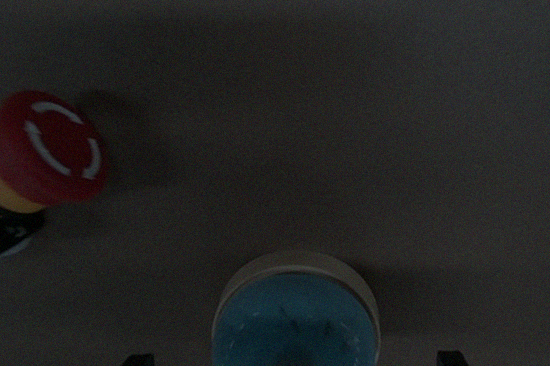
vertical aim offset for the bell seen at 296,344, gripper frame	up by 0.01m
